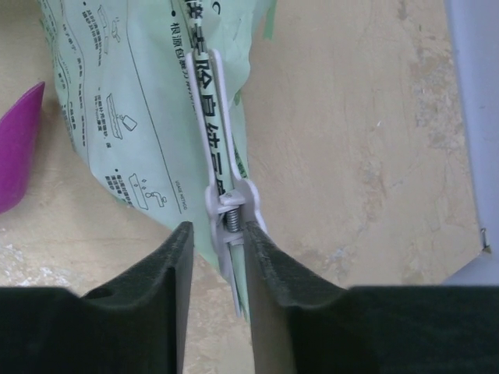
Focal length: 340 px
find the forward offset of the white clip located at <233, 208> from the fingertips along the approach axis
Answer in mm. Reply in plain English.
Only counting the approach direction, the white clip located at <233, 208> is forward of the fingertip plane by 8 millimeters.
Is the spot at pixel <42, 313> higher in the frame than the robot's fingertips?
No.
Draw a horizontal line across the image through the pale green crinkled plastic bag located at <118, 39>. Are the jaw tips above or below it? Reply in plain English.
The jaw tips appear below the pale green crinkled plastic bag located at <118, 39> in the image.
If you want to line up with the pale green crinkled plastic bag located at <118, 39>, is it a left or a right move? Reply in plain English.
The lateral correction needed for the pale green crinkled plastic bag located at <118, 39> is to the left.
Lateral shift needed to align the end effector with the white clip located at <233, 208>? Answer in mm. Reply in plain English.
In the left-right direction, the white clip located at <233, 208> is displaced from the claw by 7 millimeters to the right.
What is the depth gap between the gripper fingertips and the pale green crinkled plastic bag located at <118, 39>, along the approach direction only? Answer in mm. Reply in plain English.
The gripper's remaining advance to be level with the pale green crinkled plastic bag located at <118, 39> is 82 millimeters.
